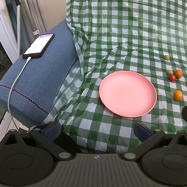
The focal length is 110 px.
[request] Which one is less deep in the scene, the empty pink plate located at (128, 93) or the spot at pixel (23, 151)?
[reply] spot at pixel (23, 151)
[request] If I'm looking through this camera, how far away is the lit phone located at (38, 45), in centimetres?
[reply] 33.5
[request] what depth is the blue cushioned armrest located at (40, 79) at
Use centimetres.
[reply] 28.9
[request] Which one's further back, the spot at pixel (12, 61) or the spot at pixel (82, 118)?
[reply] spot at pixel (12, 61)
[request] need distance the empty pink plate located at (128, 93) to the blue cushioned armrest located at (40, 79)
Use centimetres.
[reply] 28.5
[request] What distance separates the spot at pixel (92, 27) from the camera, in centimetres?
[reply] 55.3
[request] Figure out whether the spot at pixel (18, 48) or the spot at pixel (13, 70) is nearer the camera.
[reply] spot at pixel (13, 70)
